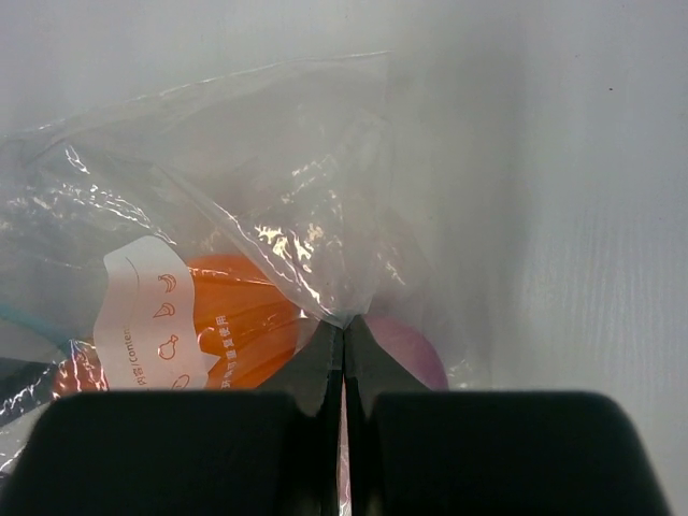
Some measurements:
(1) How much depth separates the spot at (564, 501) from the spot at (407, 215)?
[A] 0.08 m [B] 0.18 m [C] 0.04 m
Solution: B
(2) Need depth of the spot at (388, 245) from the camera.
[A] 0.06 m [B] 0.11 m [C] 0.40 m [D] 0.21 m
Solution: D
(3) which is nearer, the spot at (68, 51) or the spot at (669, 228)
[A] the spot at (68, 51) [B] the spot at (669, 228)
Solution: B
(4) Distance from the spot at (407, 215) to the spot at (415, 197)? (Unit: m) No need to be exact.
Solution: 0.01 m
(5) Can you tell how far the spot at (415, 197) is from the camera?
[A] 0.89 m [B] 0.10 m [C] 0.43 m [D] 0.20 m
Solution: D
